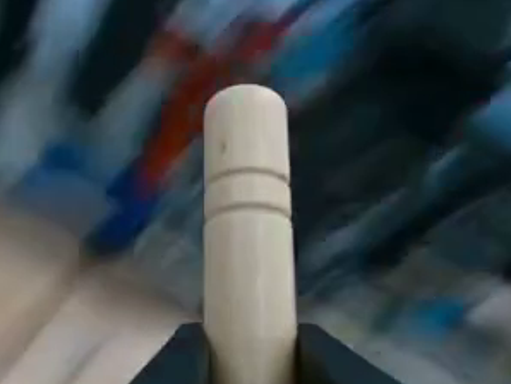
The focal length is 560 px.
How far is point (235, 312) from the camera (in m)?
0.099
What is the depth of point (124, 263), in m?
0.719
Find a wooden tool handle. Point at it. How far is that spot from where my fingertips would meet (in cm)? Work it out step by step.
Where the fingertips would meet: pixel (246, 346), depth ~ 10.9 cm
Wooden tool handle: pixel (247, 194), depth ~ 10.5 cm
Ahead = object depth - fingertip depth = 10.5 - 10.9 = -0.4 cm
Right of the fingertips ~ 0.0 cm
Down from the fingertips ~ -2.9 cm
Distance = sqrt(ahead**2 + right**2 + down**2) = sqrt((-0.4)**2 + 0.0**2 + (-2.9)**2) = 2.9 cm
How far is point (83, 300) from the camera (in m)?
0.600
